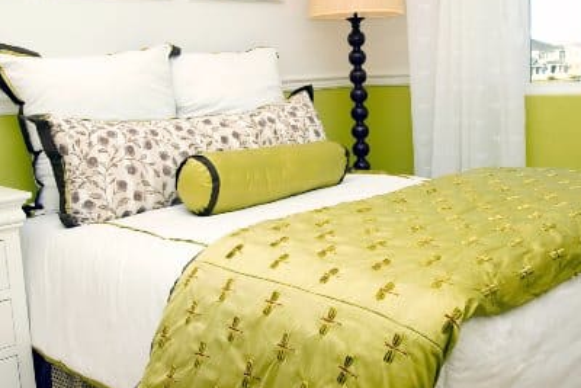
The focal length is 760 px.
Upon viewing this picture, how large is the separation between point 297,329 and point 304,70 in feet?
8.05

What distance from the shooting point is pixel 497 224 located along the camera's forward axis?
186 cm

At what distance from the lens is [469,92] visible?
3.37m

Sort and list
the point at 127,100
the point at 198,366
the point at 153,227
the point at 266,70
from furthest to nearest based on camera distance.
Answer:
the point at 266,70 > the point at 127,100 > the point at 153,227 > the point at 198,366

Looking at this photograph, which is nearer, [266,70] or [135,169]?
[135,169]

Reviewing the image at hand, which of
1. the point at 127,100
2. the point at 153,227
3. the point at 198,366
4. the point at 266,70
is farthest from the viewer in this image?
the point at 266,70

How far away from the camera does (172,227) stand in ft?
7.06

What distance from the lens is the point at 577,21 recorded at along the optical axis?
10.7 feet

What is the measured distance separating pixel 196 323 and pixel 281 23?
227 cm

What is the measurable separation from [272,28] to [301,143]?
1.05 m

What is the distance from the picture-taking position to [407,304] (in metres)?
1.40

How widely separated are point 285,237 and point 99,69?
1187mm

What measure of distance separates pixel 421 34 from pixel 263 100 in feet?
3.07

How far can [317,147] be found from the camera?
2.65 metres

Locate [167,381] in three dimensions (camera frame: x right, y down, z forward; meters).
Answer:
(-0.27, 0.41, 1.66)

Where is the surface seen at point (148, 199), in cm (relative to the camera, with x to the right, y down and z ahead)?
(-45, 2, 241)

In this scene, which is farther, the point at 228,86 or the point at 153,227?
the point at 228,86

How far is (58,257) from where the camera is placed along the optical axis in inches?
87.3

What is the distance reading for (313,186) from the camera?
102 inches

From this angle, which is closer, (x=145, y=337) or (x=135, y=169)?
(x=145, y=337)

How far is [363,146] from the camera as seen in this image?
12.3ft

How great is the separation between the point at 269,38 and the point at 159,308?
79.6 inches

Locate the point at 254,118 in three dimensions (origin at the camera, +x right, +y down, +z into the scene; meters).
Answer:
(-0.13, -0.28, 2.80)
